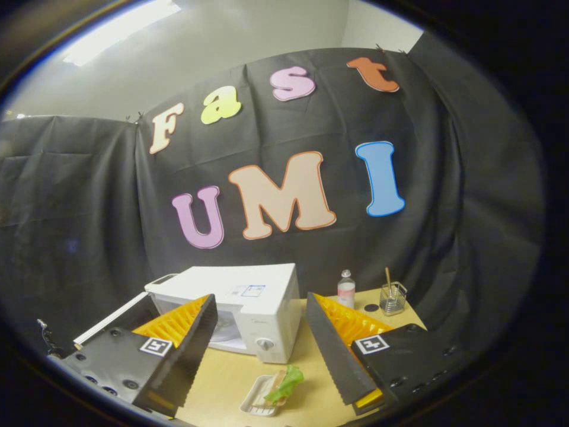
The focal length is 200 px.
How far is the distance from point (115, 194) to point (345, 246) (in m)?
1.20

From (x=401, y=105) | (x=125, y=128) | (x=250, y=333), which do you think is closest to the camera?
(x=250, y=333)

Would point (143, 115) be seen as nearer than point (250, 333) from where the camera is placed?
No

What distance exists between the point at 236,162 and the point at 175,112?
0.57 metres

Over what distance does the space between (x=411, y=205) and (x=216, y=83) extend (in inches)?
42.97

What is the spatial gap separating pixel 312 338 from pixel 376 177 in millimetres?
639

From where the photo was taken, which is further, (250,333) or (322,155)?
(322,155)

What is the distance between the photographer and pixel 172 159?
794mm

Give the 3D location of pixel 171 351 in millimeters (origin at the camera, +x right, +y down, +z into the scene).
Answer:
(-51, 75, 55)

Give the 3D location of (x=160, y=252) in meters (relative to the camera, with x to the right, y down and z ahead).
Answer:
(-0.665, 0.238, 0.851)

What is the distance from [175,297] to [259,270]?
264 mm

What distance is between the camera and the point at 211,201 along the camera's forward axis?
746 millimetres

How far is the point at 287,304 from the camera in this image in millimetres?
403

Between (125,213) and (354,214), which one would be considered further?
(125,213)

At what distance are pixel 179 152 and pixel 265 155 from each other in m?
0.46

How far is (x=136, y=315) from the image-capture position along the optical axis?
0.33 m

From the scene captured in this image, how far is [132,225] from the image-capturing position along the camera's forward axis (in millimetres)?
832

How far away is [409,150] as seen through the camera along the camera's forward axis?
0.58 meters

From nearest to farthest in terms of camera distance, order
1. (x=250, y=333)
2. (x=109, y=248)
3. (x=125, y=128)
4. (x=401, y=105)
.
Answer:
(x=250, y=333), (x=401, y=105), (x=109, y=248), (x=125, y=128)

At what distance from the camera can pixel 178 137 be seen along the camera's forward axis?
2.567 feet

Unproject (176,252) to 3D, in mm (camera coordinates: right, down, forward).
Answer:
(-537, 224, 823)

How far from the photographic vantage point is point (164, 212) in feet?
2.70

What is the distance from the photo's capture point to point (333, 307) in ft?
0.39
